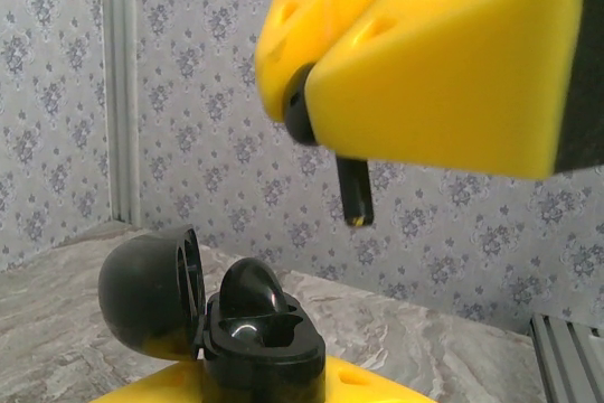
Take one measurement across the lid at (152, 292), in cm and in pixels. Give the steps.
Real size: about 2.0 cm
Opposite edges: (152, 234), (152, 356)
Apparent size = 356 - 234 = 122 px
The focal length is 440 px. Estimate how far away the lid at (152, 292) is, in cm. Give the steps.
Depth = focal length * real size / apparent size = 440 * 2.0 / 122 = 7.2 cm
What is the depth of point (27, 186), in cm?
67.3
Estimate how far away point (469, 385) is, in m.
0.49
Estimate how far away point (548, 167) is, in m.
0.07
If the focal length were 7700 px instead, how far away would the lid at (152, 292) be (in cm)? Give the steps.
Depth = focal length * real size / apparent size = 7700 * 2.0 / 122 = 126.2 cm
